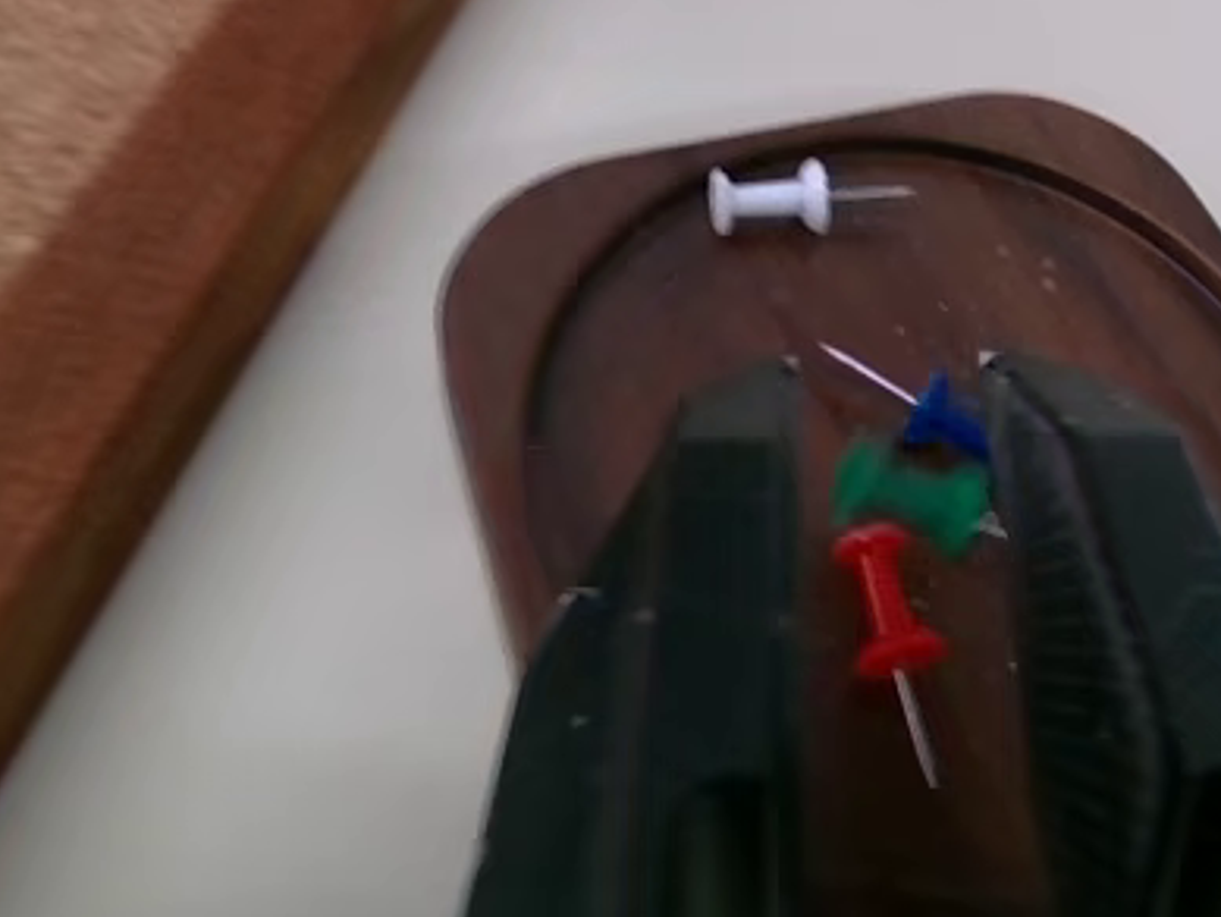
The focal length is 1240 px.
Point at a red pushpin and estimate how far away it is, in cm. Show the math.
Location: (899, 645)
Opposite edges: (875, 521), (923, 778)
Size in pixels = sqrt((923 - 875)^2 + (778 - 521)^2) = 261 px
True size: about 2.3 cm
Distance = focal length * true size / size in pixels = 1240 * 2.3 / 261 = 10.9 cm
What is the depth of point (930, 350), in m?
0.134
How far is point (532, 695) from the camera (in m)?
0.068
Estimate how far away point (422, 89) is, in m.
0.157
